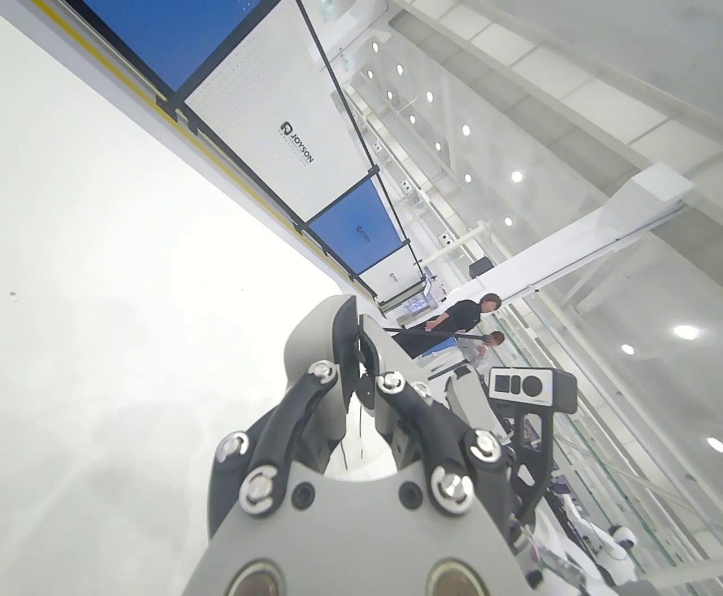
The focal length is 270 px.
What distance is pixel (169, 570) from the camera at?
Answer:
13.6 cm
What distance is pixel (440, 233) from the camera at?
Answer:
517.5 cm
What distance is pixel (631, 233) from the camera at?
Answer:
242.2 cm
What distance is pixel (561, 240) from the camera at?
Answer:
302.8 cm
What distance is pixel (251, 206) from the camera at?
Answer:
207.5 cm
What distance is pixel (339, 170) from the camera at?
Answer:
232.8 cm
